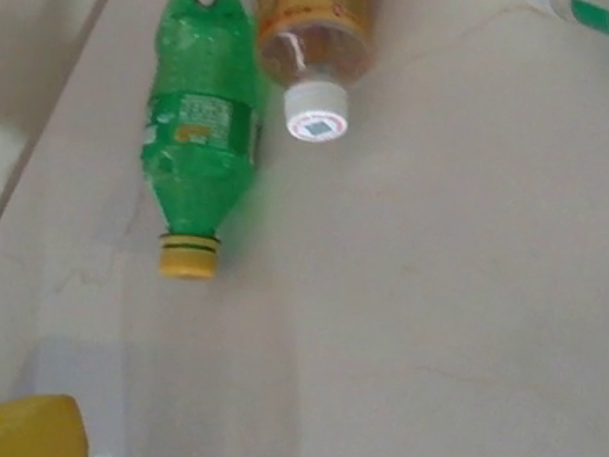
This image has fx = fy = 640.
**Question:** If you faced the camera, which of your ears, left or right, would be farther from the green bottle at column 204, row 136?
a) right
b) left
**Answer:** b)

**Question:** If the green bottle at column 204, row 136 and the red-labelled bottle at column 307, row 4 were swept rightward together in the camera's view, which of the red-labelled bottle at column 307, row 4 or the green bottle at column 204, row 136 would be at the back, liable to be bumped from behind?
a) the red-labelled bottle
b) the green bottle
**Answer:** b)

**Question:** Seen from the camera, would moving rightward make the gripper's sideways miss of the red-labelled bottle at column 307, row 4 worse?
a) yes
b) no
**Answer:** a)

